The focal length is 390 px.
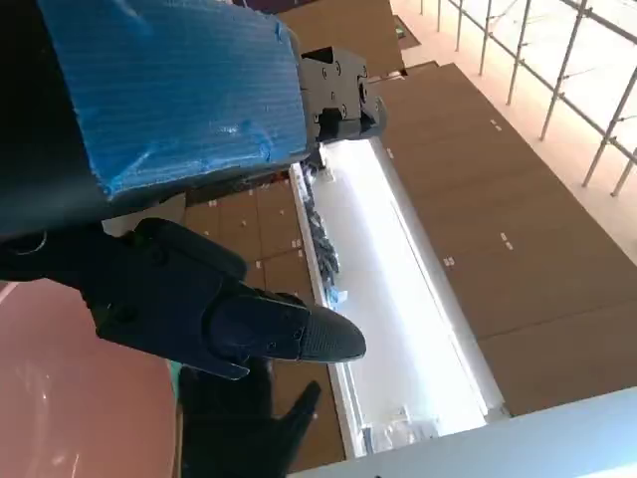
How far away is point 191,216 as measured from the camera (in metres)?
2.886

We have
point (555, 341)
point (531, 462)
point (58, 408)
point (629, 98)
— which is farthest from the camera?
point (629, 98)

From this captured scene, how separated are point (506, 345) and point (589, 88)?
2295mm

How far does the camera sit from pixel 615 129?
8.963ft

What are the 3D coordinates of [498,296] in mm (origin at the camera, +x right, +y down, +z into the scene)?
(931, 281, 1998)

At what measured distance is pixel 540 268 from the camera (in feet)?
6.628

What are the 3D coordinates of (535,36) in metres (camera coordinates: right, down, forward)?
(1.808, -1.695, 3.190)

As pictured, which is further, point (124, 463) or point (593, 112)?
point (593, 112)

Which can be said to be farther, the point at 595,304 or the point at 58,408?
the point at 595,304

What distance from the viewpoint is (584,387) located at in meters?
1.657

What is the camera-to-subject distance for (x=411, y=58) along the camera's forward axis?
3.885 meters

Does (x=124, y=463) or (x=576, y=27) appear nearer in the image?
(x=124, y=463)

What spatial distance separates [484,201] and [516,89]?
160.5 centimetres

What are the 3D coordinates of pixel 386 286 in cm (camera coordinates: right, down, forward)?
(44.6, 28.7, 250.5)

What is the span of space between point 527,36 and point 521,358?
2.821 m

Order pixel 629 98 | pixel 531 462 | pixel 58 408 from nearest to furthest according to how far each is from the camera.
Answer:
pixel 58 408
pixel 531 462
pixel 629 98

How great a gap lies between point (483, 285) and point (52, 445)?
2057 mm

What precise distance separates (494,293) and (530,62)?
238.2 cm

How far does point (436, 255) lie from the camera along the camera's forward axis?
87.64 inches

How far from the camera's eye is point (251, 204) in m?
2.869

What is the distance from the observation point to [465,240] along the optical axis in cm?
223.8

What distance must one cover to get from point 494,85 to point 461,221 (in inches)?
72.12

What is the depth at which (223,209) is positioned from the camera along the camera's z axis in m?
2.886
